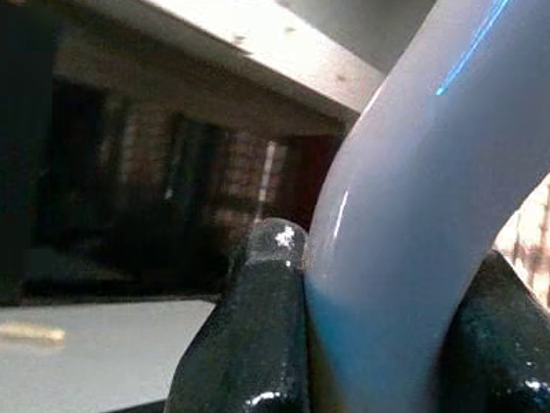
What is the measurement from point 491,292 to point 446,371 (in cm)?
1.1

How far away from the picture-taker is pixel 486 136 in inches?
2.39

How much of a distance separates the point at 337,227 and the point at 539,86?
0.028 m

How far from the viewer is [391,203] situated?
64mm

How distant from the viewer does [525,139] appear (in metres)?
0.061

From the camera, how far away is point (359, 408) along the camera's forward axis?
71 millimetres

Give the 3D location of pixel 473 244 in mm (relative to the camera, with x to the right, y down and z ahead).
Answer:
(23, 4, 64)

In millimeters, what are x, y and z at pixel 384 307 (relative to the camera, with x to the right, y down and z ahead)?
(13, 12, 66)

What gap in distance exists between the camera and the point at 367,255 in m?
0.065

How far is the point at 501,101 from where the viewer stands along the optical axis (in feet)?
0.196

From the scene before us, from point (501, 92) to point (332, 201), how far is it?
24mm

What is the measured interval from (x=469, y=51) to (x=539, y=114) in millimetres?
11

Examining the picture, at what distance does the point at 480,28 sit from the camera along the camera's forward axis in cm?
6.0

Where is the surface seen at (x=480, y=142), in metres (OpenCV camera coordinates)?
(0.023, -0.007, 0.061)

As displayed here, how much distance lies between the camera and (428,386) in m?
0.069

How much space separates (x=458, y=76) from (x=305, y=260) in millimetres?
30

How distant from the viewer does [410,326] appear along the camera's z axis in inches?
2.62
